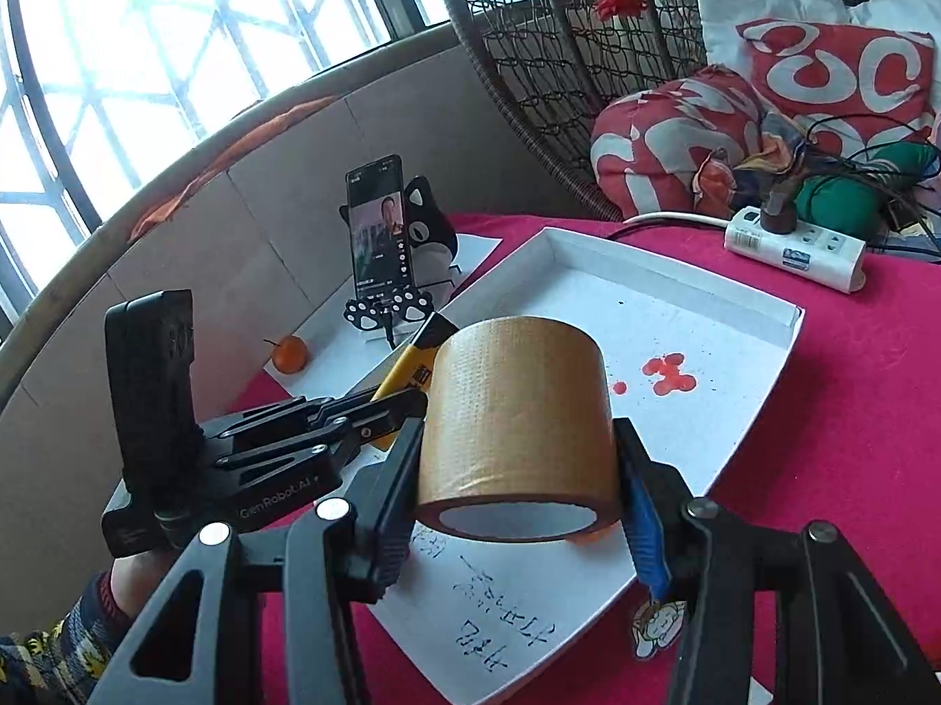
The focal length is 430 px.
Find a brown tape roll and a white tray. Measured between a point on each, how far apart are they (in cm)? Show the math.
Brown tape roll: at (519, 454), depth ≈ 8.6 cm
White tray: at (481, 616), depth ≈ 19.9 cm
Difference in the image plane ≈ 14.5 cm
Depth difference = 19.9 - 8.6 = 11.3 cm
Straight-line distance = sqrt(difference in the image plane^2 + depth difference^2) = sqrt(14.5^2 + 11.3^2) = 18.4 cm
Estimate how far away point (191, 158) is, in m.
0.394
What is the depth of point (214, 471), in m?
0.140
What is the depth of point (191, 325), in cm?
18.1
